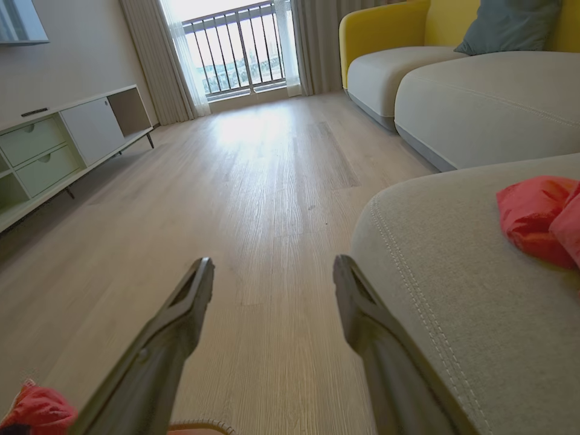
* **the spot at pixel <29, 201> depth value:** 121.7 centimetres.
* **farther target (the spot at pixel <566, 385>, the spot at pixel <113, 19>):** The spot at pixel <113, 19>.
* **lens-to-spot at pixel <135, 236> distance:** 116.5 centimetres.
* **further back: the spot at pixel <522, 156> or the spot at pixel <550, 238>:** The spot at pixel <522, 156>.
